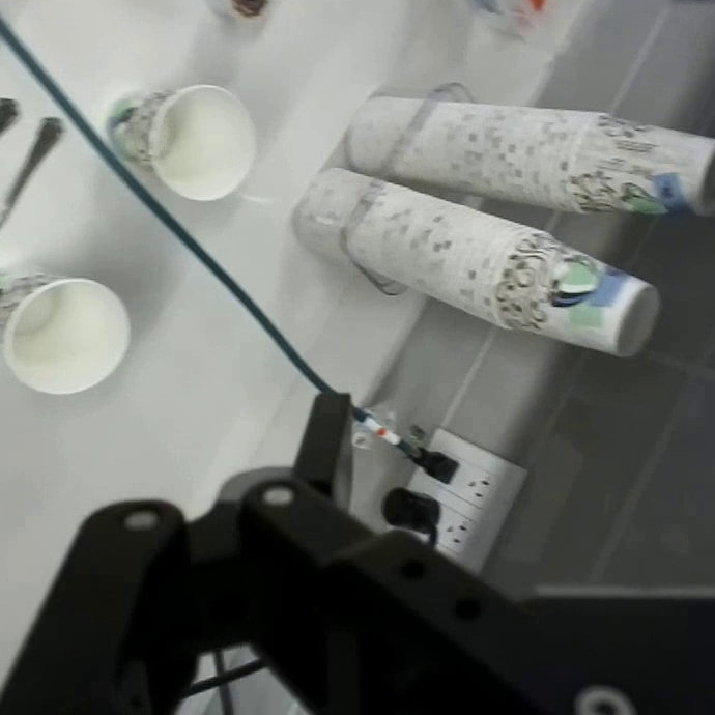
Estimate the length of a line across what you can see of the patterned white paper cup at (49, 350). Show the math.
Real size ~ 8.5 cm
Edges: (44, 391), (61, 276)
Apparent size = sqrt((61 - 44)**2 + (391 - 276)**2) = 116 px
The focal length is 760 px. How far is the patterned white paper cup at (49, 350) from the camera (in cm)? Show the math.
Depth = focal length * real size / apparent size = 760 * 8.5 / 116 = 55.7 cm
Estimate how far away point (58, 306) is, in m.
0.550
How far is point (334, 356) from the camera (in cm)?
87.7
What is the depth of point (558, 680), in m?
0.072
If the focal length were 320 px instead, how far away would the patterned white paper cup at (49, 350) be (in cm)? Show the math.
Depth = focal length * real size / apparent size = 320 * 8.5 / 116 = 23.4 cm
